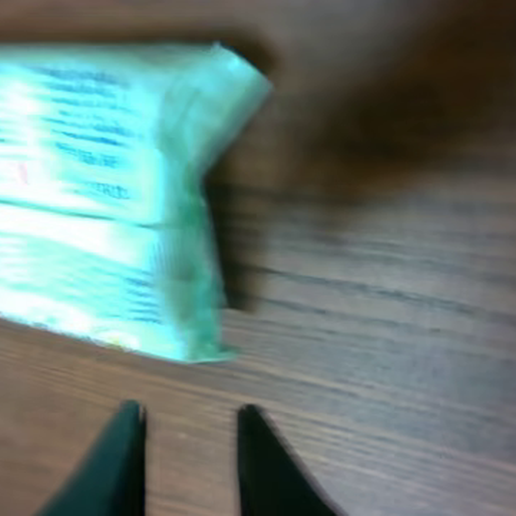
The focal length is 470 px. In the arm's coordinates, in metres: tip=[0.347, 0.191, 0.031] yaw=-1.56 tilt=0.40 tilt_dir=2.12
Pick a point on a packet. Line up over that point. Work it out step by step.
Packet: at (25, 152)
Spot straight below the gripper: (257, 304)
Gap right in the picture ≈ -0.050 m
Gap up in the picture ≈ 0.043 m
Picture right, in the arm's axes = (cos(yaw), sin(yaw)) = (cos(-1.56), sin(-1.56)) = (0.011, -1.000)
Picture up, in the arm's axes = (-sin(yaw), cos(yaw)) = (1.000, 0.011)
Move = gap right * picture right + gap up * picture up = -0.050 * (0.011, -1.000) + 0.043 * (1.000, 0.011) = (0.042, 0.050) m
New position = tip + move = (0.347, 0.191) + (0.042, 0.050) = (0.389, 0.241) m
Length of the move = sqrt(0.042^2 + 0.050^2) = 0.065 m
Lined up before the move (within 0.02 m)? 0.065 >= 0.02, so no
